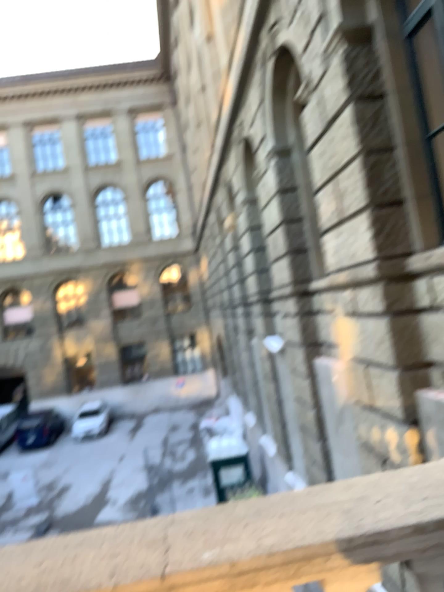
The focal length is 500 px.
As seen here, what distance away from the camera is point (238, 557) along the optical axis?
1083 mm

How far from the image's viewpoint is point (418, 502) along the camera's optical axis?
1.20 meters

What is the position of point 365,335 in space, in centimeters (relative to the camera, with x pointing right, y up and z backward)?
(142, -45, -490)

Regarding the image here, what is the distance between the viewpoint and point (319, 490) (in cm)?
137

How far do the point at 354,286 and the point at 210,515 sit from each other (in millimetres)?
3910

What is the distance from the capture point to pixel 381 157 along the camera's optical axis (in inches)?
187

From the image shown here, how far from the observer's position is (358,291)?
4891 millimetres

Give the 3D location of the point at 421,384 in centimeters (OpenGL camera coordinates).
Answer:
(183, -86, -456)

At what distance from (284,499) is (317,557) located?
187 mm

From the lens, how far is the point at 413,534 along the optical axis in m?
1.20

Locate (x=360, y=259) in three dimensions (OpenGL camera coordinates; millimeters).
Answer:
(1347, 294, -4812)

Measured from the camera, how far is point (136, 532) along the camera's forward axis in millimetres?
1328

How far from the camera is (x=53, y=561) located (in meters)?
1.18

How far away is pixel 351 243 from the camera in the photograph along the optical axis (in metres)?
4.96
